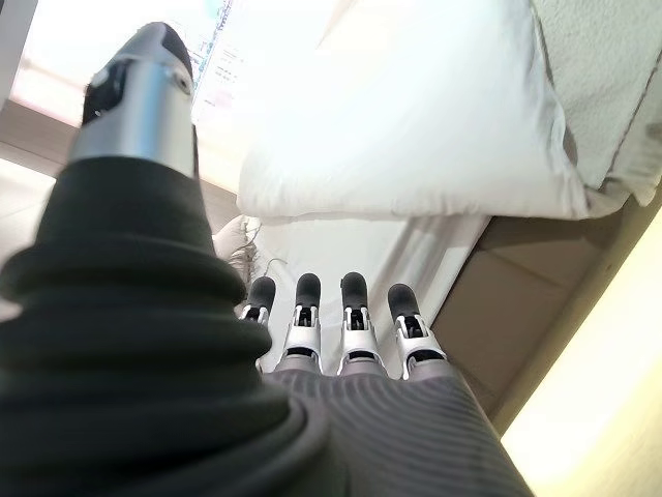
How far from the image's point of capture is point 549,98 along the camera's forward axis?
44.8 cm

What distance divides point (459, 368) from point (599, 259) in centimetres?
26.1

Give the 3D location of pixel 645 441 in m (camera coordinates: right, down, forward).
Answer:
(0.489, 0.310, 0.475)

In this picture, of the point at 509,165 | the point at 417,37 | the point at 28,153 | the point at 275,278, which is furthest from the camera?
the point at 28,153

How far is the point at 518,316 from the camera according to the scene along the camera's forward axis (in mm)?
512

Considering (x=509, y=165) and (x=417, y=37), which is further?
(x=417, y=37)

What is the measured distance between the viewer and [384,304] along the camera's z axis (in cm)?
60.6

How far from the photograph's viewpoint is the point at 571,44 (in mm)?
478

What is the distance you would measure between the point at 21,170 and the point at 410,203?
9.407ft

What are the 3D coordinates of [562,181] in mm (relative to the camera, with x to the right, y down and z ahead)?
(329, -60, 431)

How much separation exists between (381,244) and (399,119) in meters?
0.23

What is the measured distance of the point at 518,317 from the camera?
51.2 centimetres

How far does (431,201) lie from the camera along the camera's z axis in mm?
529

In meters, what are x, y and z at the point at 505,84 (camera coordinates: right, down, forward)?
(0.276, -0.202, 0.467)

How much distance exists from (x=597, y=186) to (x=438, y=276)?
10.33 inches

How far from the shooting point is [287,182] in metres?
0.93

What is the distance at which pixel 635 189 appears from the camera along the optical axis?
44.8 cm

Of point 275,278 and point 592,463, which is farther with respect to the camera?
point 275,278

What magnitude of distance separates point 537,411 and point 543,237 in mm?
271

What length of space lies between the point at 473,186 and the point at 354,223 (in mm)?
279

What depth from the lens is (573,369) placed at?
50.9 centimetres

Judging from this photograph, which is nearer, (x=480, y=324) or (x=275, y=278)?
(x=480, y=324)

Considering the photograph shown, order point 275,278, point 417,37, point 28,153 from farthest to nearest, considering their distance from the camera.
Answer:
1. point 28,153
2. point 275,278
3. point 417,37
